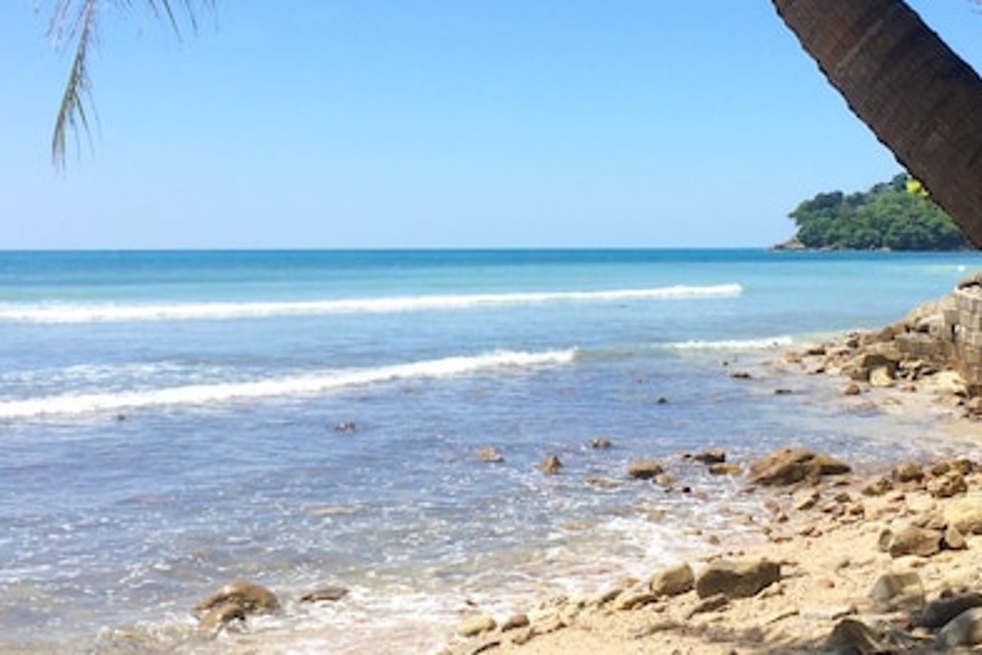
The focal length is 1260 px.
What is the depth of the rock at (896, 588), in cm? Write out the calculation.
Endpoints: (868, 591), (925, 591)
Actual span ≈ 29.1 cm
Span in pixels = 925 - 868 = 57 px
Depth = focal length * actual span / span in pixels = 1260 * 29.1 / 57 = 643.3 cm
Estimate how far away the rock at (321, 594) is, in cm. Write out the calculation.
Endpoints: (300, 596), (348, 593)
Actual span ≈ 29.4 cm
Span in pixels = sqrt((348 - 300)^2 + (596 - 593)^2) = 48 px
Depth = focal length * actual span / span in pixels = 1260 * 29.4 / 48 = 771.8 cm
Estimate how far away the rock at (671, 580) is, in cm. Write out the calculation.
Endpoints: (648, 590), (694, 573)
Actual span ≈ 27.9 cm
Span in pixels = sqrt((694 - 648)^2 + (590 - 573)^2) = 49 px
Depth = focal length * actual span / span in pixels = 1260 * 27.9 / 49 = 717.4 cm
